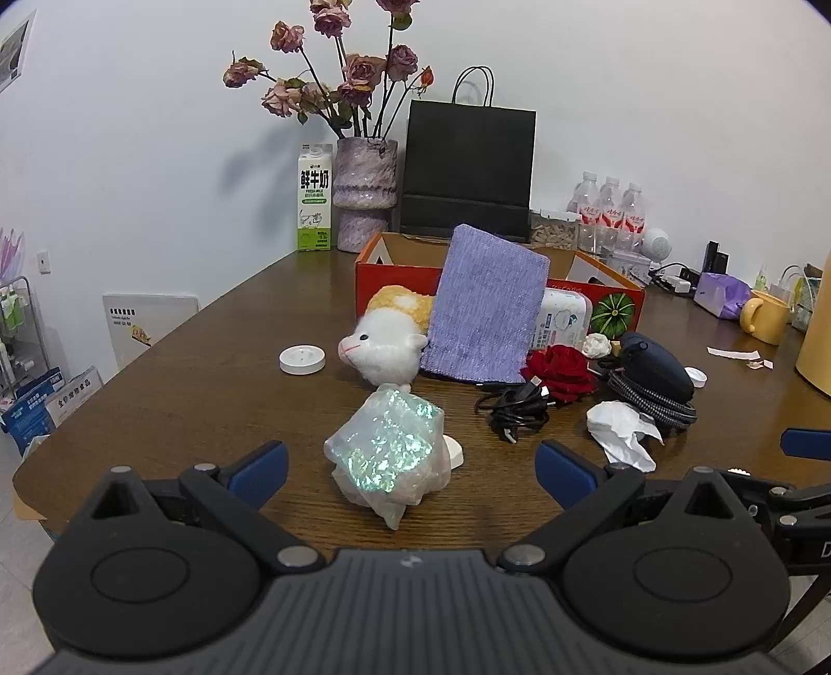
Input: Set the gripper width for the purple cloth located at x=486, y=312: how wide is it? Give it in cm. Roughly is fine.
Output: 10
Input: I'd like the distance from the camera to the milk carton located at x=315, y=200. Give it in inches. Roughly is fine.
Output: 30
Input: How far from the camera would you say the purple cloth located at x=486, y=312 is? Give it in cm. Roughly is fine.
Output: 34
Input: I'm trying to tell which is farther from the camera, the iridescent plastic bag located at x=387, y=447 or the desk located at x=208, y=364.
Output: desk
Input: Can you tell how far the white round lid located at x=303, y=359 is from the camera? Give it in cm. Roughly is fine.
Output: 33
